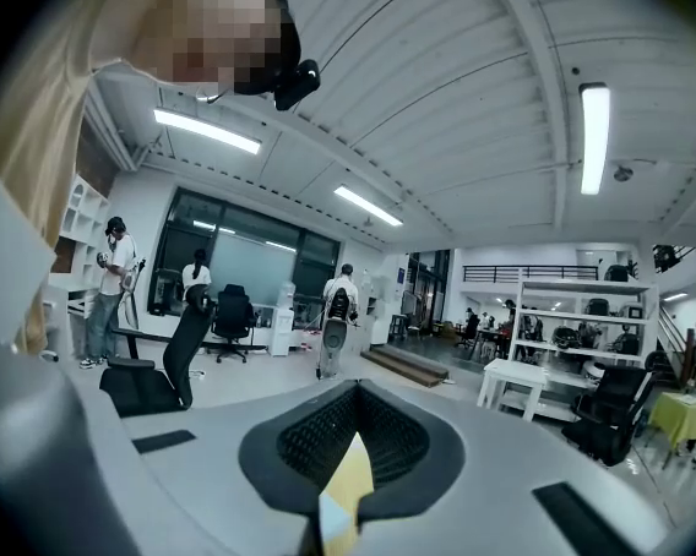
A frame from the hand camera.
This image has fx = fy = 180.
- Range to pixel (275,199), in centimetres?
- 394 centimeters
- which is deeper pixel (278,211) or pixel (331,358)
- pixel (278,211)
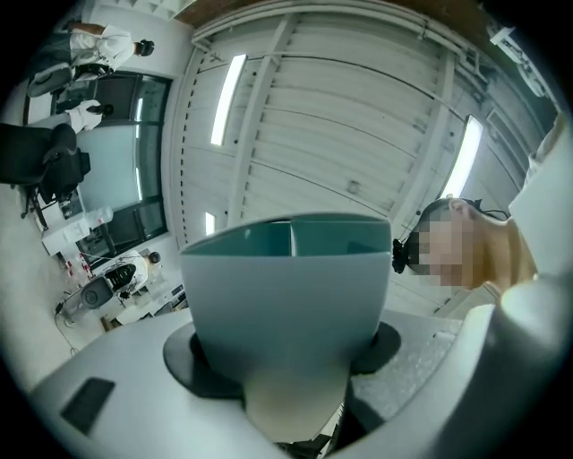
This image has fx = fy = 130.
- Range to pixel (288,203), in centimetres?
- 203 centimeters
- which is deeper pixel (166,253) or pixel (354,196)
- pixel (166,253)
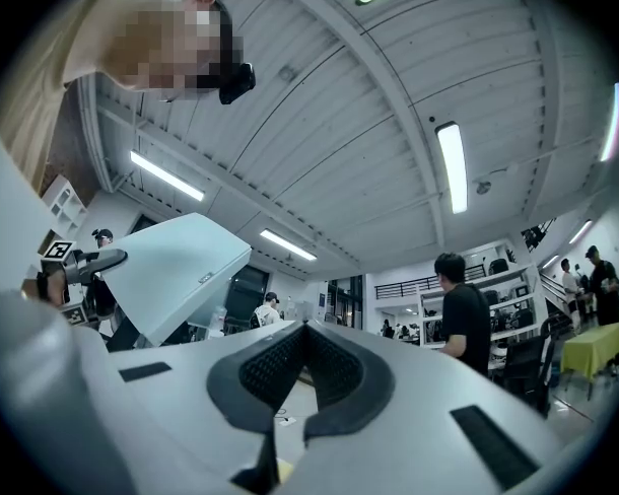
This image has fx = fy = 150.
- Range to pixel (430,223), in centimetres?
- 254 centimeters
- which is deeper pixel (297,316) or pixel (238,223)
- pixel (297,316)
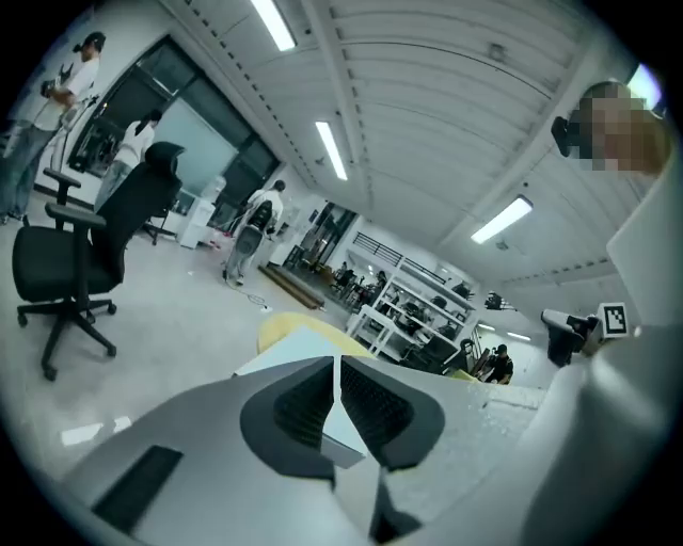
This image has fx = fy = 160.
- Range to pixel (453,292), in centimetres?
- 331 centimeters
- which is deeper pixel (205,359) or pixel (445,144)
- pixel (445,144)
